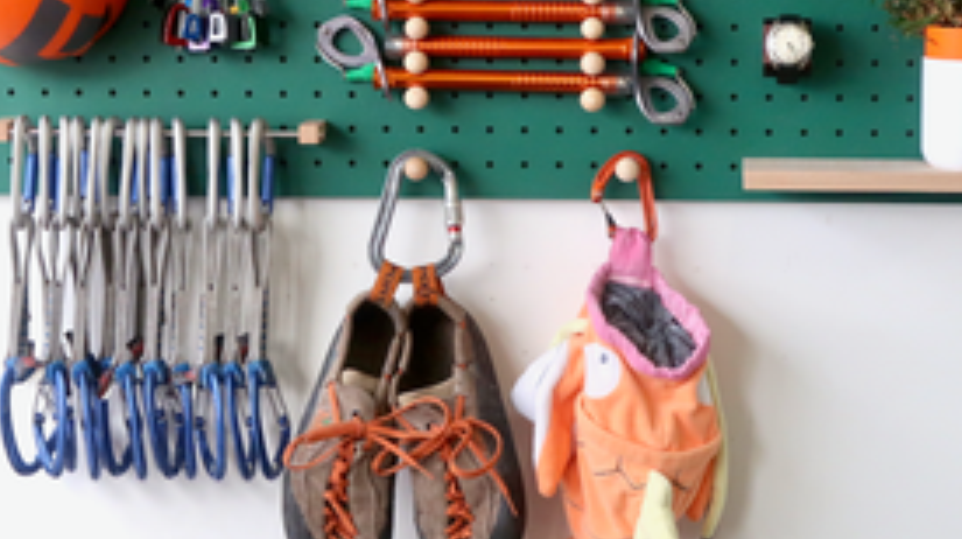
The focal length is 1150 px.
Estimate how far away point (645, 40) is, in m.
1.08
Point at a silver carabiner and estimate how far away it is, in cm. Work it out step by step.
Position in the image: (393, 201)
Edge pixels: (418, 148), (435, 271)
Span in pixels = sqrt((435 - 418)^2 + (271 - 148)^2) = 124 px
Actual span: about 11.7 cm
Distance from the camera = focal length * actual span / span in pixels = 1150 * 11.7 / 124 = 108.5 cm
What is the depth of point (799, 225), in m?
1.12
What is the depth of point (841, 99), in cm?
109.9
